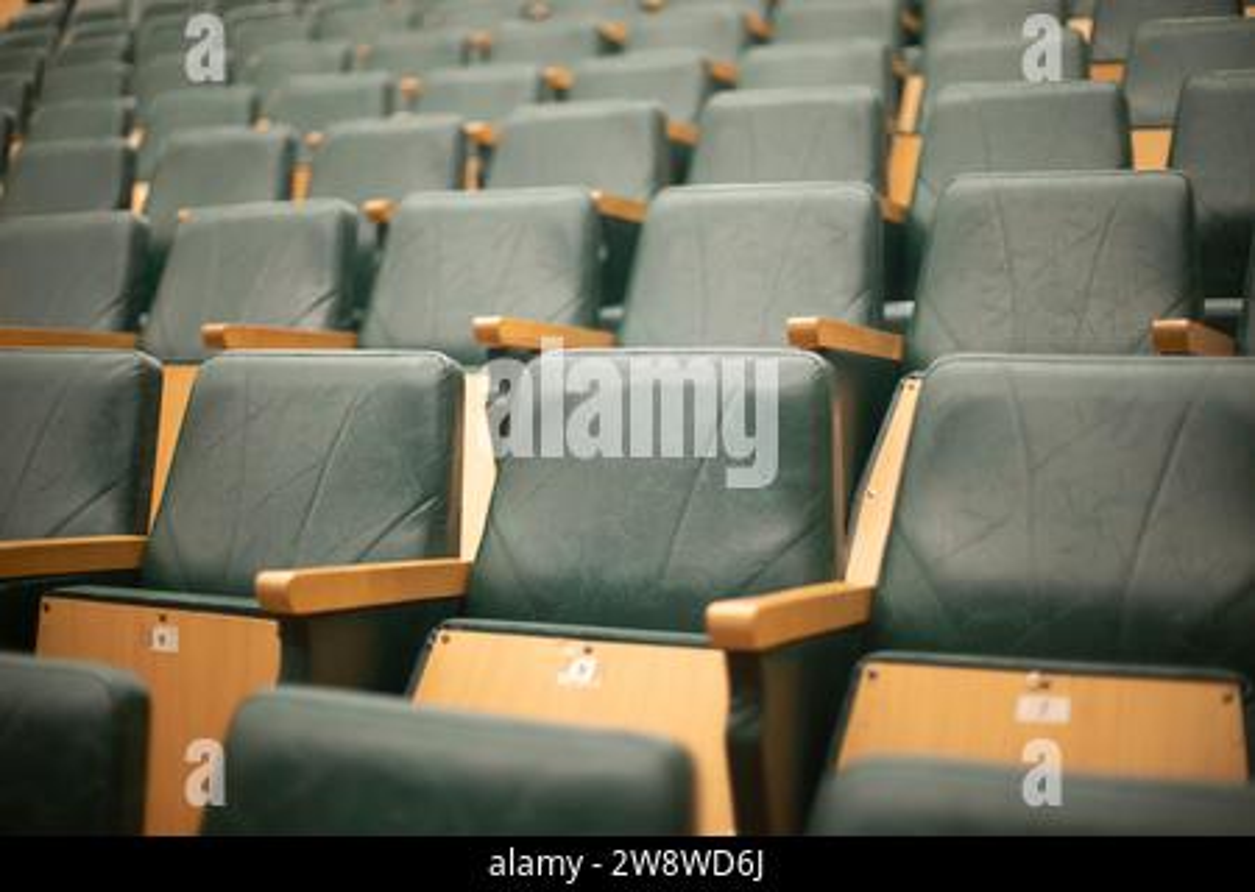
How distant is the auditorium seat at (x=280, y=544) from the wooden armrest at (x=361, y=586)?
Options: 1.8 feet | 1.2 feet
1.2 feet
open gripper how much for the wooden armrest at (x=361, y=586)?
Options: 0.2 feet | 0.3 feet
0.2 feet
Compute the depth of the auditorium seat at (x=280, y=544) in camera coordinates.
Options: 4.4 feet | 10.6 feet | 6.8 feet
10.6 feet
